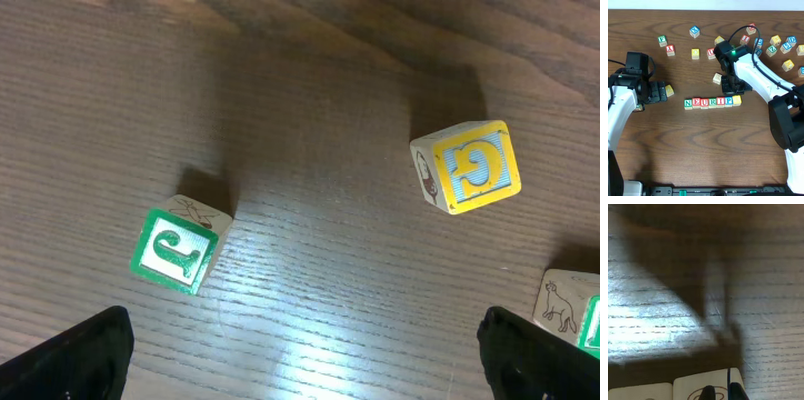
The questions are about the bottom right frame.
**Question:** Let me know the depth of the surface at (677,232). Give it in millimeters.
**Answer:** 93 mm.

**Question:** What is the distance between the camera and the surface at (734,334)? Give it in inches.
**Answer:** 4.5 in.

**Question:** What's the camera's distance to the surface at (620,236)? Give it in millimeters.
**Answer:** 92 mm.

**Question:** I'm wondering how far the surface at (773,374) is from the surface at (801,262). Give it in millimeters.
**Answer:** 55 mm.

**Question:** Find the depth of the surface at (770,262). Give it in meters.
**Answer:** 0.101 m.

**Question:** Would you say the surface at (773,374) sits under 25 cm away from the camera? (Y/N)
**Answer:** Y.

